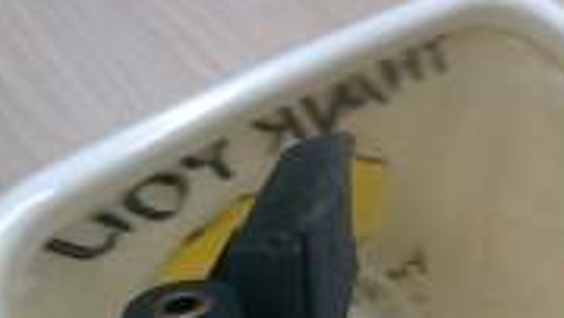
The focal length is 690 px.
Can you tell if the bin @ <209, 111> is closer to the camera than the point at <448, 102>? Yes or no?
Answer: Yes
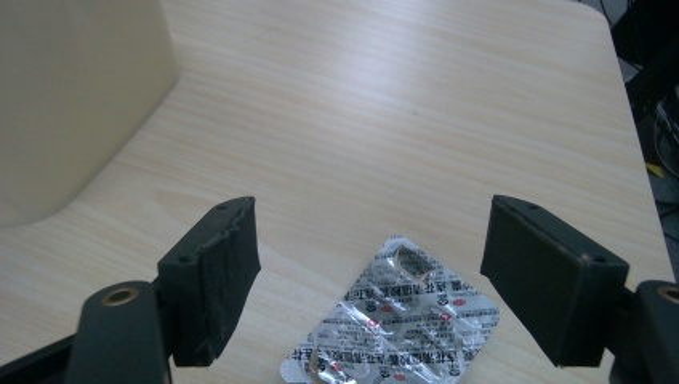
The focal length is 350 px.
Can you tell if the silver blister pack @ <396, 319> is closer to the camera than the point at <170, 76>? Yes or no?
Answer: Yes
